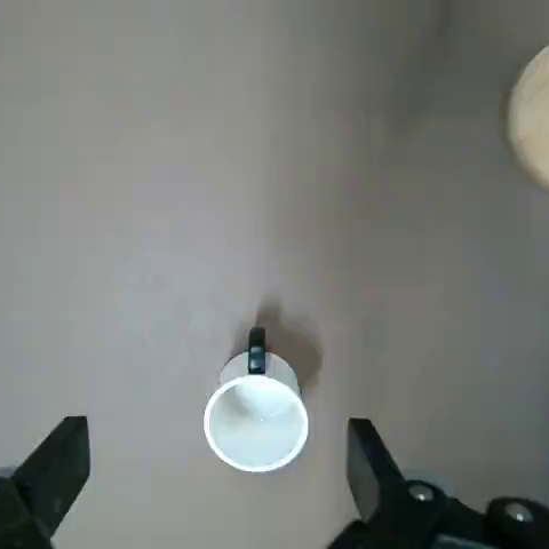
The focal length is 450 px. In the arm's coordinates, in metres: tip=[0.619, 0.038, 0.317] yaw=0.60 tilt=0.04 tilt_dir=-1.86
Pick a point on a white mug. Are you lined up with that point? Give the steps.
White mug: pixel (256, 418)
Where the gripper would land: (251, 283)
Gap right in the image ≈ 0.005 m
Gap up in the image ≈ -0.151 m
Image right, in the arm's axes = (cos(yaw), sin(yaw)) = (cos(0.60), sin(0.60)) = (0.825, 0.565)
Image up, in the arm's axes = (-sin(yaw), cos(yaw)) = (-0.565, 0.825)
Move = gap right · image right + gap up · image up = 0.005 · (0.825, 0.565) + (-0.151) · (-0.565, 0.825) = (0.089, -0.122) m
New position = tip + move = (0.619, 0.038) + (0.089, -0.122) = (0.708, -0.084) m
Distance to move = √(0.089² + (-0.122)²) = 0.151 m
Lined up (within 0.02 m)? 0.151 ≥ 0.02, so no
